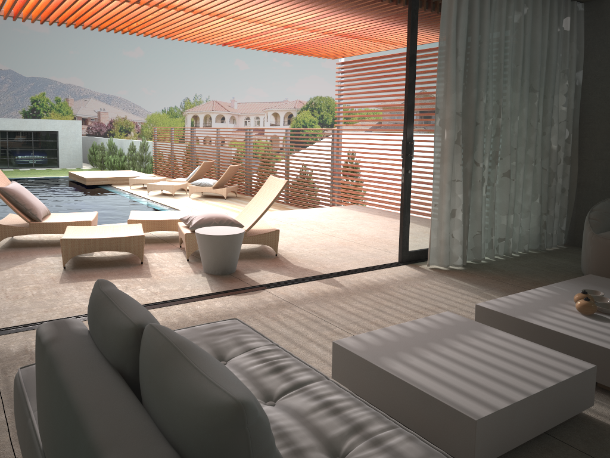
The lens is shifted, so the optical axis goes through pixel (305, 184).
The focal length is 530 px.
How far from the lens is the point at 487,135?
5.46 meters

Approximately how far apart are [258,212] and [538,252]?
327 centimetres

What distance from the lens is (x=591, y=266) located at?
193 inches

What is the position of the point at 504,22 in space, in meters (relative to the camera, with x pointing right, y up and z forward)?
(2.07, 1.68, 5.46)

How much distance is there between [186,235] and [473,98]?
3.22 m

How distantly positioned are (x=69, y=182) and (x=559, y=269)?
47.9 ft

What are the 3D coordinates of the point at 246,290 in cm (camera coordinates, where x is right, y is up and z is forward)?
(-49, -88, 440)

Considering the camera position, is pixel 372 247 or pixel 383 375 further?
pixel 372 247

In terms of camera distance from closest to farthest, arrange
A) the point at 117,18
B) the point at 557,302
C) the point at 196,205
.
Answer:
the point at 557,302 < the point at 117,18 < the point at 196,205

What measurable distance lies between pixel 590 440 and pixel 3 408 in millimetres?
2693

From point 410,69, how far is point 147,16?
3523mm

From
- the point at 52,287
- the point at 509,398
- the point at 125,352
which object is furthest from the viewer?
the point at 52,287

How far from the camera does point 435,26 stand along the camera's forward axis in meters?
5.45

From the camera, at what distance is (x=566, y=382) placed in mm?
2360

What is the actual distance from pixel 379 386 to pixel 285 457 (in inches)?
40.9

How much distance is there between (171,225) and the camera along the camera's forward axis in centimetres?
626

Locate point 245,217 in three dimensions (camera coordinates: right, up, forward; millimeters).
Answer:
(-685, -379, 6019)

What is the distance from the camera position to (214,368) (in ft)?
3.34

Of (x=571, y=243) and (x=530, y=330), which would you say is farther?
(x=571, y=243)

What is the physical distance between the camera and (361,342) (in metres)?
2.73

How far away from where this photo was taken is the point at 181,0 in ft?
19.6

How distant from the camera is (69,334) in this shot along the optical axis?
1470mm

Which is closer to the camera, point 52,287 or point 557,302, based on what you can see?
point 557,302
